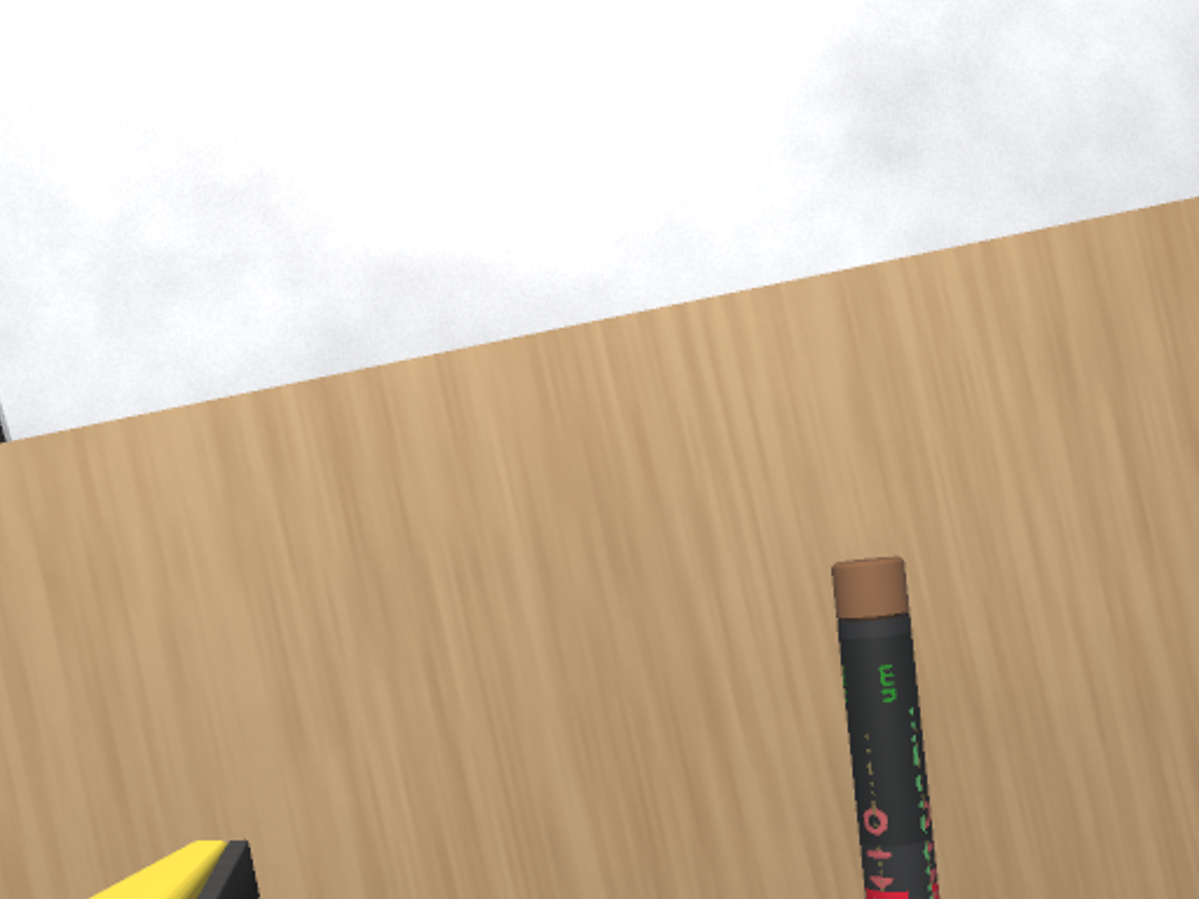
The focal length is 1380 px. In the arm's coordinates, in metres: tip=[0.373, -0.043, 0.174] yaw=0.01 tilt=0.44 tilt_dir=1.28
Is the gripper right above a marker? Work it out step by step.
Marker: pixel (891, 794)
Where the gripper would land: (643, 652)
Gap right in the picture ≈ 0.060 m
Gap up in the picture ≈ -0.036 m
Picture right, in the arm's axes = (cos(yaw), sin(yaw)) = (cos(0.01), sin(0.01)) = (1.000, 0.010)
Picture up, in the arm's axes = (-sin(yaw), cos(yaw)) = (-0.010, 1.000)
Move = gap right × picture right + gap up × picture up = 0.060 × (1.000, 0.010) + (-0.036) × (-0.010, 1.000) = (0.060, -0.035) m
Target = tip + move = (0.373, -0.043) + (0.060, -0.035) = (0.433, -0.078) m
Distance to move = √(0.060² + (-0.035)²) = 0.069 m
Lined up (within 0.02 m)? 0.069 ≥ 0.02, so no
